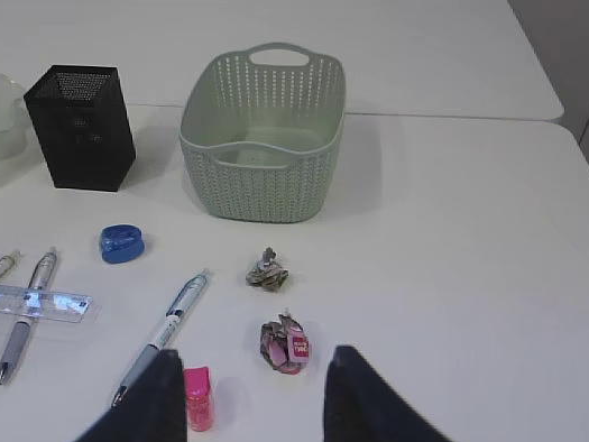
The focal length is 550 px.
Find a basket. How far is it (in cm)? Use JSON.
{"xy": [260, 129], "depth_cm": 68.0}
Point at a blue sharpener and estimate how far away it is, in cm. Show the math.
Position in the image: (121, 240)
Edges: (100, 243), (144, 243)
Size in pixels = 144 - 100 = 44 px
True size ≈ 3.9 cm
Distance = focal length * true size / size in pixels = 550 * 3.9 / 44 = 48.8 cm
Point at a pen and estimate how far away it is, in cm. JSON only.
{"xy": [21, 331], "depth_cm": 45.0}
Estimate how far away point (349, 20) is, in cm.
92.3
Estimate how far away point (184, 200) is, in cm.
58.7
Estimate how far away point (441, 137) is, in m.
0.658
